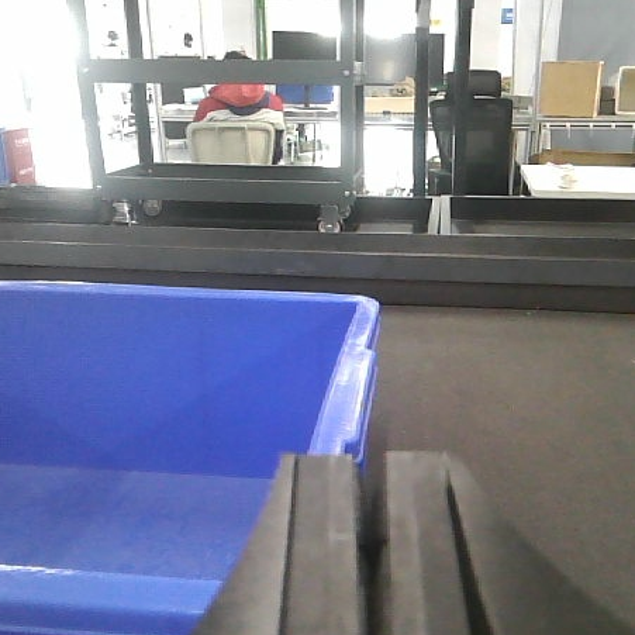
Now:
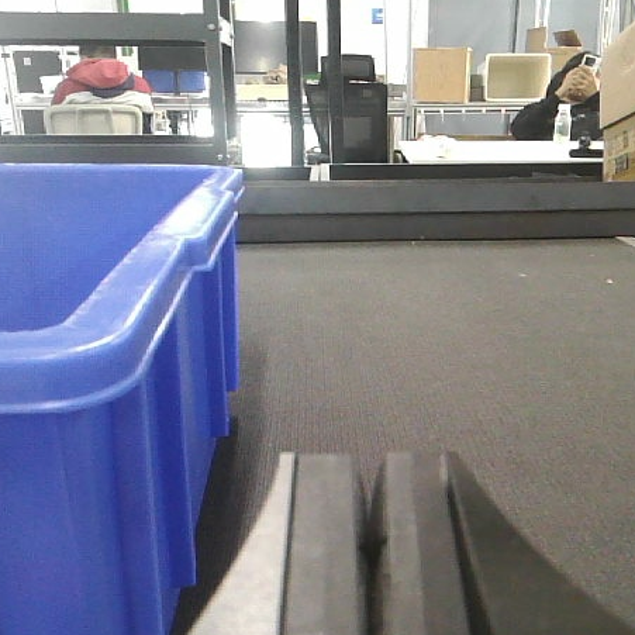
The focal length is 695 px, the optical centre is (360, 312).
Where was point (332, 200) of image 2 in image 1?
[454, 270]
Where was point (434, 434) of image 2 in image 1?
hidden
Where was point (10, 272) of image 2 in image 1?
[187, 374]
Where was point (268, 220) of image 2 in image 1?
[392, 283]
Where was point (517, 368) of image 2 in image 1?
[622, 481]
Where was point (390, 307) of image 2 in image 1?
[504, 394]
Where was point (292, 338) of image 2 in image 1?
[412, 423]
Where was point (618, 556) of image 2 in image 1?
out of view
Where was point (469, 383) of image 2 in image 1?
[574, 495]
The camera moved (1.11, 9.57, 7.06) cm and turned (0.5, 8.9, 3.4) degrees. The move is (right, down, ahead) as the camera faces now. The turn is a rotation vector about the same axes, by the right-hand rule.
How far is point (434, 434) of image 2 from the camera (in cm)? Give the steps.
In image 1: hidden, so can't triangulate
Estimated depth ~ 45.5 cm
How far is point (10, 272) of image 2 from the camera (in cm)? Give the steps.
In image 1: (187, 374)
Lens distortion: small
Without the rotation = (187, 374) rotated by (-0.5, -8.9, -3.4) degrees = (71, 398)
Parallax in y = 398 - 272 = 126 px
Pixels from centre = 398 - 312 = 86 px
Depth = (focal length * move down - pixels from centre * move ahead) / parallax = (695 * 9.57 - 86 * 7.06) / 126 = (6651.15 - 607.16) / 126 = 6043.99 / 126 = 48.0 cm
